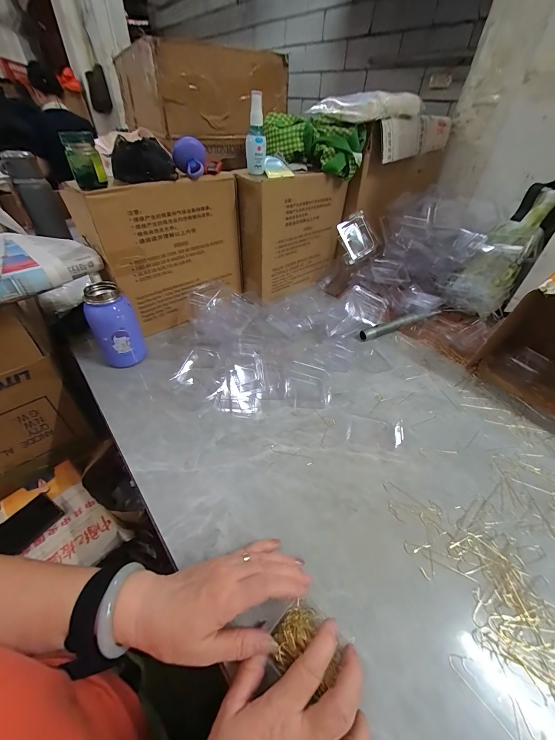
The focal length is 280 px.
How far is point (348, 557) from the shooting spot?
324 mm

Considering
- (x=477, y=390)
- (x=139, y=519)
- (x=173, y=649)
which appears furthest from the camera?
(x=139, y=519)

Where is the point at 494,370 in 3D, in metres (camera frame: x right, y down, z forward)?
(0.441, 0.001, 0.578)

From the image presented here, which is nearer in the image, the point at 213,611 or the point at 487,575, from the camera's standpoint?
the point at 213,611

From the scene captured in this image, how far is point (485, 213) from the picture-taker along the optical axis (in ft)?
2.316

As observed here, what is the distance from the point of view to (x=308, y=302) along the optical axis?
0.690 m

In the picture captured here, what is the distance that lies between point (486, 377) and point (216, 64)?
86.1 centimetres

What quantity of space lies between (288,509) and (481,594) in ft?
0.722

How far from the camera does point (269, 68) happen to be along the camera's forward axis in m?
0.670

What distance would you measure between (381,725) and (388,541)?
14.4 centimetres

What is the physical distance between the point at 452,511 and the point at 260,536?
247mm

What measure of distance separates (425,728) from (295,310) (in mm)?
634

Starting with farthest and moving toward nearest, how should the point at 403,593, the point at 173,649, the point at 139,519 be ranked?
1. the point at 139,519
2. the point at 403,593
3. the point at 173,649

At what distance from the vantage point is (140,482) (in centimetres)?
37.9

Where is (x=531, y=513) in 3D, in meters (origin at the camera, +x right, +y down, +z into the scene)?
(0.331, 0.187, 0.371)

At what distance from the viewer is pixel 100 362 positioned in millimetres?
550

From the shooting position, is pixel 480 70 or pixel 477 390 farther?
pixel 480 70

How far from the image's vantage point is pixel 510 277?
685 millimetres

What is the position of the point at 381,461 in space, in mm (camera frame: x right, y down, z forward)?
(152, 134, 416)

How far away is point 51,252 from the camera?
515 millimetres

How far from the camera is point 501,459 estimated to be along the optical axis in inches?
16.80

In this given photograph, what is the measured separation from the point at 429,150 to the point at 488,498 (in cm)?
83.0

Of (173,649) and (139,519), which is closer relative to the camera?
(173,649)
